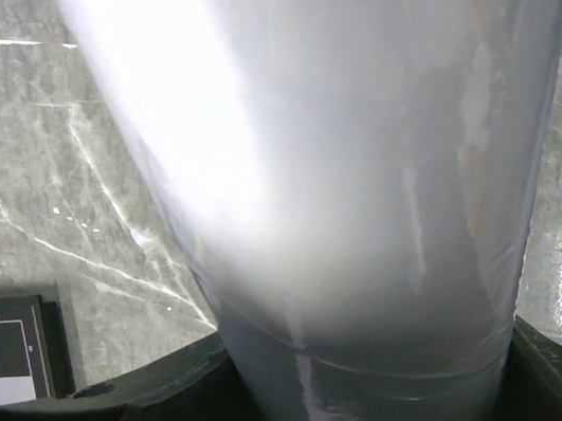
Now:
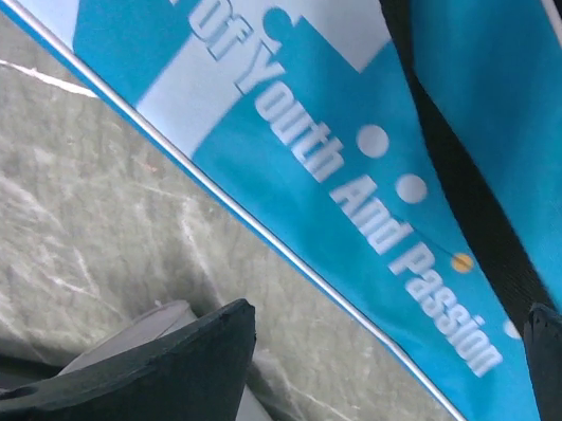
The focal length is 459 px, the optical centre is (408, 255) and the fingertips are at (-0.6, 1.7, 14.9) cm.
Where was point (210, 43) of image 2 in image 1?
out of view
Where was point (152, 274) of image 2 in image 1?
[50, 182]
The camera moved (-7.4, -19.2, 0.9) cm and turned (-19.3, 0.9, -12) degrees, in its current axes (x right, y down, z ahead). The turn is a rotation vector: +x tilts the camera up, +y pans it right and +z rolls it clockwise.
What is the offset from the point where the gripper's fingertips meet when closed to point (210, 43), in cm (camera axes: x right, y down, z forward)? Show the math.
In image 1: out of view, so can't triangulate
Estimated depth ≈ 17.2 cm
Right of the camera = (x - centre x) · depth / focal length = (210 - 408) · 17.2 / 459 = -7.4 cm
Down from the camera = (y - centre y) · depth / focal length = (43 - 255) · 17.2 / 459 = -7.9 cm
From the fingertips = (right, down, depth) - fingertips = (-7.4, -7.9, 17.2) - (-0.6, 1.7, 14.9) = (-6.8, -9.6, 2.3) cm
Between the fingers? no
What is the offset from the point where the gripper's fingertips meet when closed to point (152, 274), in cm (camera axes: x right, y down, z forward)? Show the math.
In image 1: (50, 182)
Lens distortion: small
Corrected for the turn = (50, 182) rotated by (19.3, -0.9, 12) degrees = (26, -86)
Shift in y = -86 - 274 = -360 px
Pixels from centre = -86 - 255 = -341 px
Depth = (focal length · move down - pixels from centre · move ahead) / shift = (459 · (-19.2) - (-341) · 0.9) / (-360) = (-8812.8 - (-306.9)) / (-360) = -8505.9 / (-360) = 23.6 cm
Right of the camera = (x - centre x) · depth / focal length = (152 - 408) · 23.6 / 459 = -13.2 cm
Down from the camera = (y - centre y) · depth / focal length = (274 - 255) · 23.6 / 459 = 1.0 cm
From the fingertips = (right, down, depth) - fingertips = (-13.2, 1.0, 23.6) - (-0.6, 1.7, 14.9) = (-12.6, -0.7, 8.7) cm
Between the fingers? no
